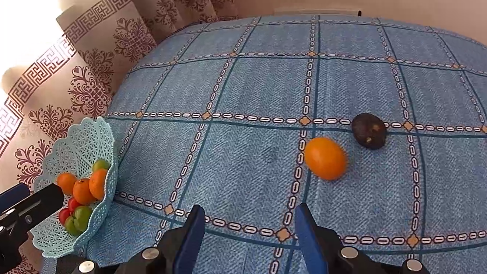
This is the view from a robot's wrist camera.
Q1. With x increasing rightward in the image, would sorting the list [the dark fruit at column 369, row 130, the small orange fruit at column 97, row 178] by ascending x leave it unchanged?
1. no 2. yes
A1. 1

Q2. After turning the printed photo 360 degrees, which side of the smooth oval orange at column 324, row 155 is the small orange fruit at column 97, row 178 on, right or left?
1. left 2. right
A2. 1

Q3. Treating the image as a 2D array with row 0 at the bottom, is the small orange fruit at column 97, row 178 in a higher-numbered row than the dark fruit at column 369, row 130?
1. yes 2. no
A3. 2

